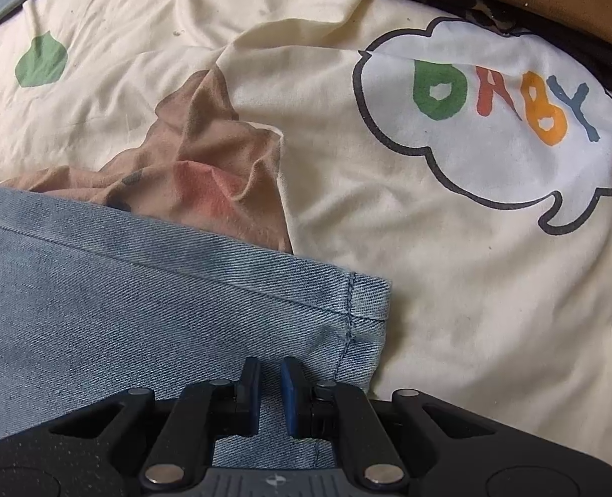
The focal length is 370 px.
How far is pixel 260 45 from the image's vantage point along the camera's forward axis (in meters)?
0.158

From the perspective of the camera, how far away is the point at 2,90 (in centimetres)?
20.4

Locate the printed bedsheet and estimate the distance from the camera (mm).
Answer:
(456, 288), 145 mm

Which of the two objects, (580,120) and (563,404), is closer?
(563,404)

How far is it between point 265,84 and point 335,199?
6.3 cm

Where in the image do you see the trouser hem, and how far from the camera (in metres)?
(361, 329), 0.140 metres

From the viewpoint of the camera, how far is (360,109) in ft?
0.520

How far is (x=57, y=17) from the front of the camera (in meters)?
0.219

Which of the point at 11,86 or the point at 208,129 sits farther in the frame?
the point at 11,86

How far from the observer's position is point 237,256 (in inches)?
5.82

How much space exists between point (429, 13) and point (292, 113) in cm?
11.2

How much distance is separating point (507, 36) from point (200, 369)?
9.50 inches

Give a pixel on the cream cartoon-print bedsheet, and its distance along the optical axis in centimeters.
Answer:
(482, 288), 14.3 centimeters

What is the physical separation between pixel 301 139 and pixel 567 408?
0.576ft

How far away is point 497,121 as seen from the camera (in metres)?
0.157

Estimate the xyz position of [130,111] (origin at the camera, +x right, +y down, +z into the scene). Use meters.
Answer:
(-0.092, -0.075, 0.174)

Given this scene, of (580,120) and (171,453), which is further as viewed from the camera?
(580,120)

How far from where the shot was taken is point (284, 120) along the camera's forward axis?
0.158 m

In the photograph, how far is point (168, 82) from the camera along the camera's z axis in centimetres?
16.9

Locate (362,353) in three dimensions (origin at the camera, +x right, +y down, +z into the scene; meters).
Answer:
(0.022, 0.040, 0.139)
